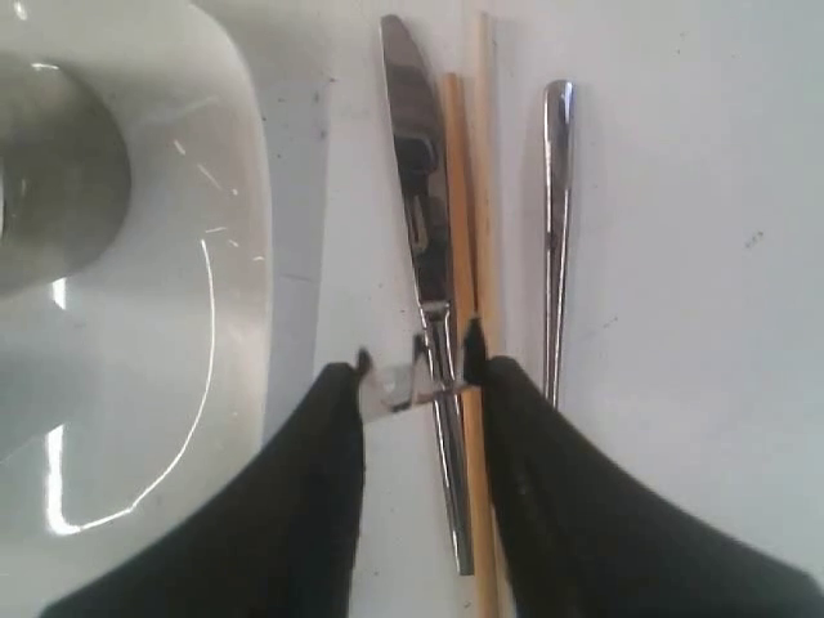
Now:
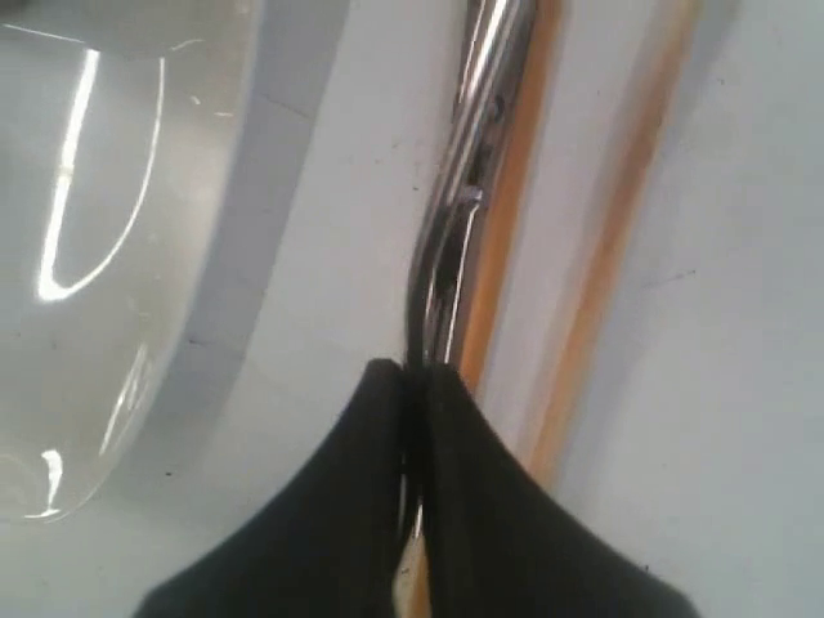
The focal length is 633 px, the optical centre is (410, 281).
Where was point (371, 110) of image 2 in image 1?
[358, 263]
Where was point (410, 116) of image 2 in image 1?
[387, 262]
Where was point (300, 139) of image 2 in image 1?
[310, 294]
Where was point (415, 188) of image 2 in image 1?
[401, 312]
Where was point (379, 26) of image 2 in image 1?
[352, 205]
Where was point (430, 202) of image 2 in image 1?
[414, 320]
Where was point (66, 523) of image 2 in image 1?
out of view
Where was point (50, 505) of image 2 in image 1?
out of view
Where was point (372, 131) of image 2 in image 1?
[362, 278]
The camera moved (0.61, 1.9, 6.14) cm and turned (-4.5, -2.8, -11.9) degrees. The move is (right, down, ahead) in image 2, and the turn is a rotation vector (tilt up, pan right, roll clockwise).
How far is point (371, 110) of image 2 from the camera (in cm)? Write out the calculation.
Same point in image 1: (358, 263)
Lens distortion: small
With the camera's turn undone = (358, 263) rotated by (4.5, 2.8, 11.9) degrees = (399, 206)
Parallax in y = 206 − 110 = 96 px
Pixels from centre = 206 − 281 = -75 px
Depth = (focal length × move down − pixels from centre × move ahead) / parallax = (633 × 1.9 − (-75) × 6.14) / 96 = (1202.7 − (-460.5)) / 96 = 1663.2 / 96 = 17.3 cm
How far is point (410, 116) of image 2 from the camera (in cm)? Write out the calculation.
Same point in image 1: (387, 262)
Lens distortion: small
With the camera's turn undone = (387, 262) rotated by (4.5, 2.8, 11.9) degrees = (427, 211)
Parallax in y = 211 − 116 = 95 px
Pixels from centre = 211 − 281 = -70 px
Depth = (focal length × move down − pixels from centre × move ahead) / parallax = (633 × 1.9 − (-70) × 6.14) / 95 = (1202.7 − (-429.8)) / 95 = 1632.5 / 95 = 17.2 cm
